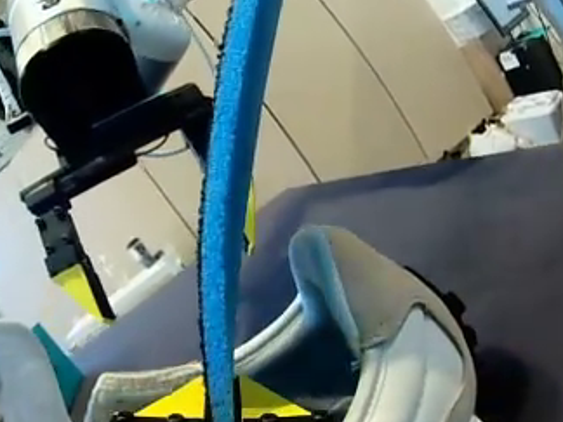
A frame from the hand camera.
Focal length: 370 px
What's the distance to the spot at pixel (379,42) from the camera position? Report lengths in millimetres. 2330 millimetres
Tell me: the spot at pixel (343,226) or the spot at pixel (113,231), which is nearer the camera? the spot at pixel (343,226)
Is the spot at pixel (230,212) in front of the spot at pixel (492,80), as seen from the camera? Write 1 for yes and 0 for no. 1
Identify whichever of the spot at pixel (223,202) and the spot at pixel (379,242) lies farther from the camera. the spot at pixel (379,242)
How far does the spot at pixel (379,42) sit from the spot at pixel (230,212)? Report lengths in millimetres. 2649 millimetres
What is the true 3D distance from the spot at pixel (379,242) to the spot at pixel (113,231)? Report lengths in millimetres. 2083 millimetres
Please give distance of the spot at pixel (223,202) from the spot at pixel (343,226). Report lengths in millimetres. 435 millimetres
